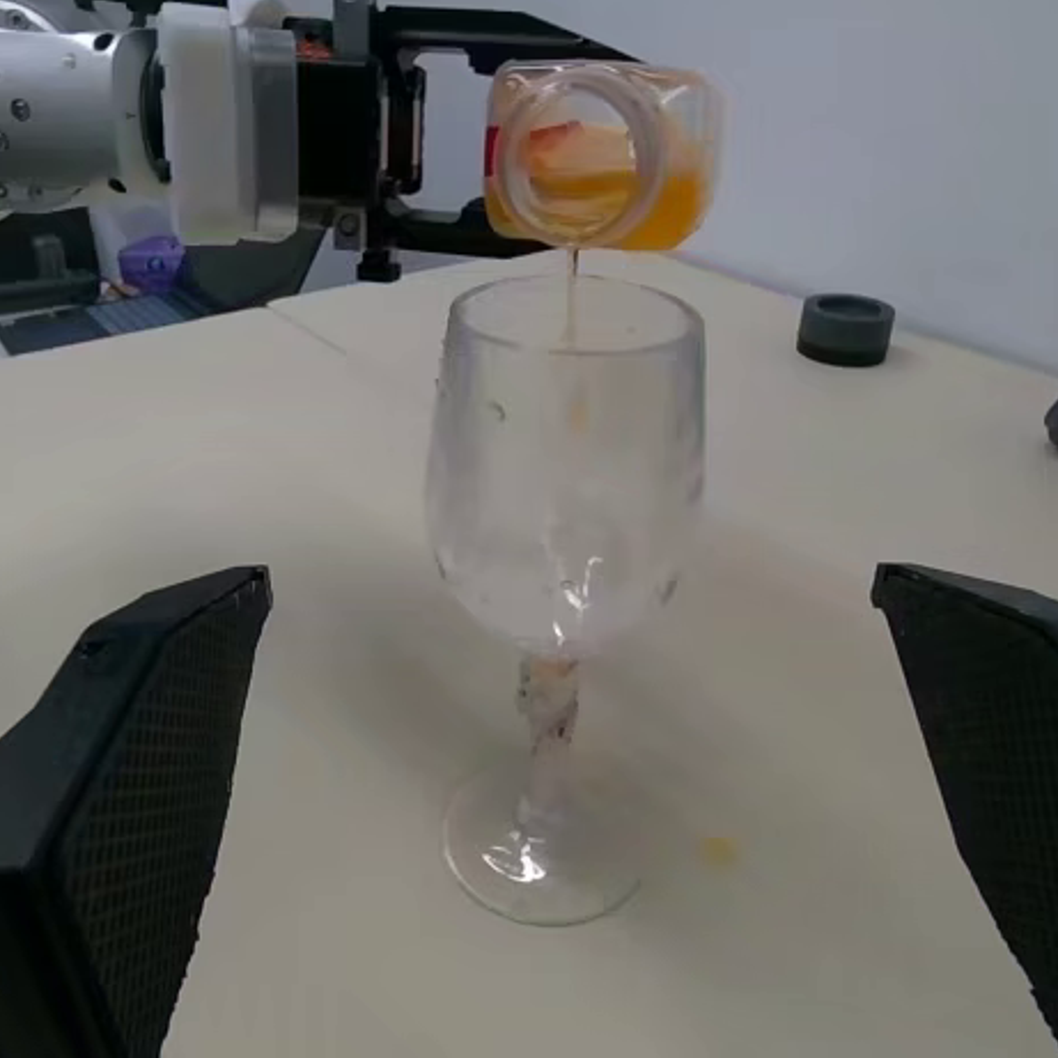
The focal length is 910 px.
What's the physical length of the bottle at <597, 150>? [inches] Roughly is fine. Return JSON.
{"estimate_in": 2}
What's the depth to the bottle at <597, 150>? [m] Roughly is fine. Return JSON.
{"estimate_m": 0.22}
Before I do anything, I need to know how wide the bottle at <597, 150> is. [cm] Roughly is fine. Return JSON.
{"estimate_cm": 4}
